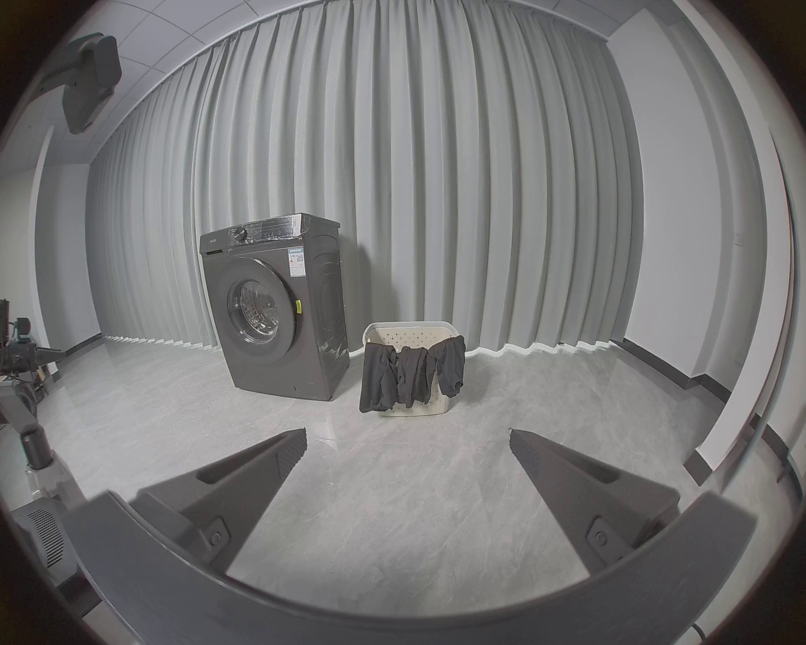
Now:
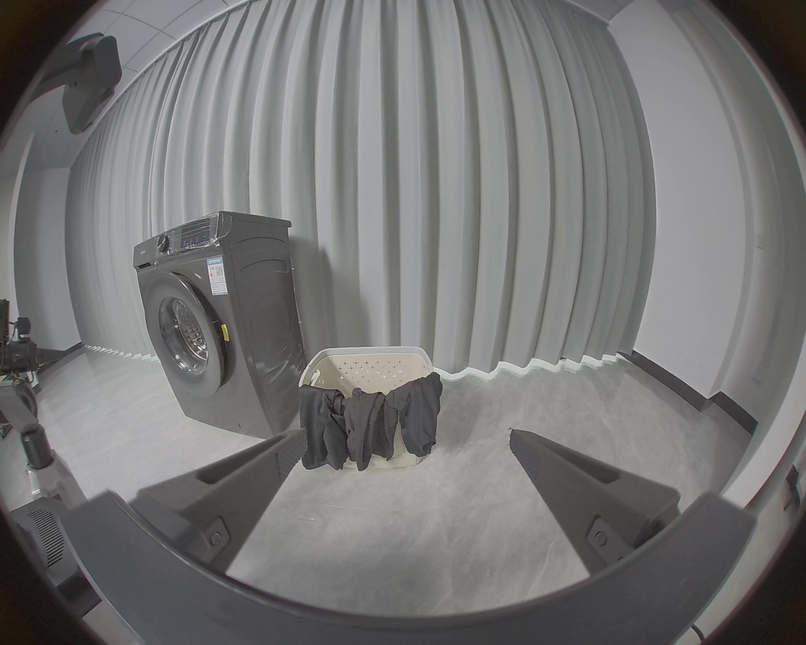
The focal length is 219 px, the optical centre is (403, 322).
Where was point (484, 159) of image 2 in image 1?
[494, 176]
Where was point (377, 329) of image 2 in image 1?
[406, 313]
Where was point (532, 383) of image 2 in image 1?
[533, 361]
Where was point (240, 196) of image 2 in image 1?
[287, 198]
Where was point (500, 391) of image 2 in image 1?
[506, 366]
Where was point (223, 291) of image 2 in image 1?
[302, 274]
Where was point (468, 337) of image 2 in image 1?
[479, 321]
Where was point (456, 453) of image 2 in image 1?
[474, 406]
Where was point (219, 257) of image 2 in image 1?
[300, 248]
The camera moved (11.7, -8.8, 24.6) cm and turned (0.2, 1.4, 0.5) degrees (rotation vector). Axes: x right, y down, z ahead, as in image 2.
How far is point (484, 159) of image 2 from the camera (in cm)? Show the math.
In image 1: (494, 176)
Lens distortion: too large to triangulate
Depth ≈ 88.4 cm
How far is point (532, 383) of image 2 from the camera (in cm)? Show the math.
In image 1: (533, 361)
Lens distortion: too large to triangulate
Depth ≈ 109.4 cm
